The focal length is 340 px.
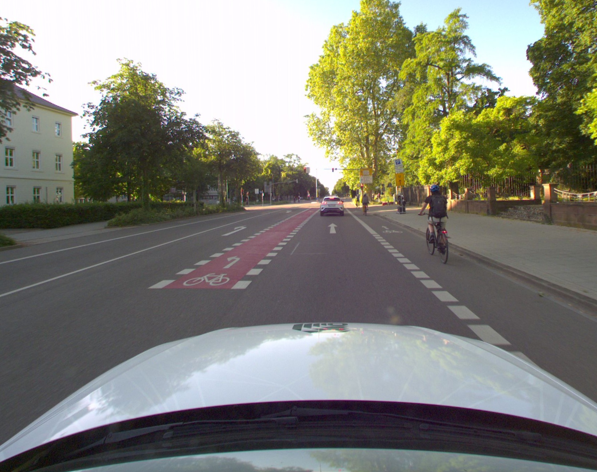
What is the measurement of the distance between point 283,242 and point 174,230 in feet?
29.7

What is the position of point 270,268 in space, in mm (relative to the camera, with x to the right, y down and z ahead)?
(-567, 641, 7210)

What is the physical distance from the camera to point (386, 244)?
400 inches

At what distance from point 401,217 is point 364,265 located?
13354 millimetres

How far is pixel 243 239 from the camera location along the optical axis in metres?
12.4

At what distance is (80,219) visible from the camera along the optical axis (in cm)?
2640

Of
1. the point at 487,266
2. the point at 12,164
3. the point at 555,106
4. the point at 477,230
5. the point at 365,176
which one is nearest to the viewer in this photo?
the point at 487,266

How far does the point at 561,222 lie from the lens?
11461 millimetres

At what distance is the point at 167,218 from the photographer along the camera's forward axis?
27540 millimetres

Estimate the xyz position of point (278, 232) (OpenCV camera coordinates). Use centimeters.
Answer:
(-80, -17, 1428)

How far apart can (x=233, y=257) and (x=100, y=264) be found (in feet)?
10.1

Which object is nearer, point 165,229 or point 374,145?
point 165,229

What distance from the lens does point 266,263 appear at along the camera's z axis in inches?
304

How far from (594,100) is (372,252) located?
750cm

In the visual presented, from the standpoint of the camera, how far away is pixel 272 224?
743 inches

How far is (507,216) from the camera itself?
1554 centimetres

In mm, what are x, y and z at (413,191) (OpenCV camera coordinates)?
(12024, -4599, 34218)

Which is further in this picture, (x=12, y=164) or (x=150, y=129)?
(x=12, y=164)

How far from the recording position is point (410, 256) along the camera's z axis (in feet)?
27.0

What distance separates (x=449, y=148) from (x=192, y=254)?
16.7 metres

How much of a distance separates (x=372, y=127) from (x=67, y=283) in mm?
42140

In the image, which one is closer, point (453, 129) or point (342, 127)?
point (453, 129)

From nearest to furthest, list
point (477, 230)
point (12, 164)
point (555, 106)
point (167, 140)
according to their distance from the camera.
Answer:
1. point (477, 230)
2. point (167, 140)
3. point (555, 106)
4. point (12, 164)
